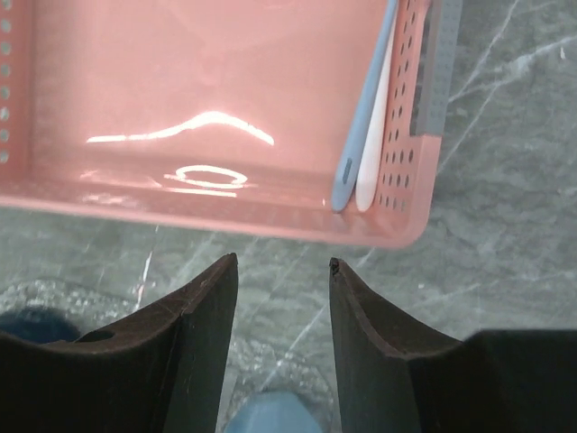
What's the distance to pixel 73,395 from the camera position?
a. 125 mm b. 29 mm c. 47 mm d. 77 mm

c

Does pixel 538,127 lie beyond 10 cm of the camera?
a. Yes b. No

a

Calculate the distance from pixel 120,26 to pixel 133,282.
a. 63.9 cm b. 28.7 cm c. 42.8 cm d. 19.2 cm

d

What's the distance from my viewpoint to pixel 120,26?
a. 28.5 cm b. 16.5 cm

a

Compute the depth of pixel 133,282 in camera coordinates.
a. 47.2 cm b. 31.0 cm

b

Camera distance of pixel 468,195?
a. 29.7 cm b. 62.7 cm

a

